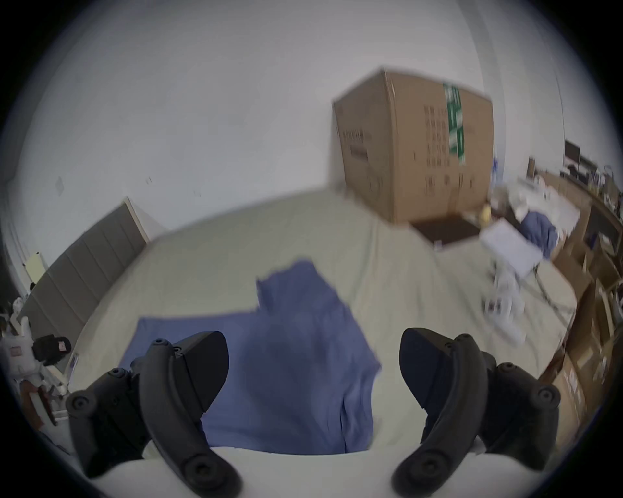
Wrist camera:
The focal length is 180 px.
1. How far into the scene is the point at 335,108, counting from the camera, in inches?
approximately 32.5 in
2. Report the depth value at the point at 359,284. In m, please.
approximately 0.416 m
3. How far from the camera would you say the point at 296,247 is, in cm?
approximately 58.8 cm
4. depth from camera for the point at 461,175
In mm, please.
approximately 500 mm
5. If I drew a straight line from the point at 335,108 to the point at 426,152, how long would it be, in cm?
approximately 64.9 cm
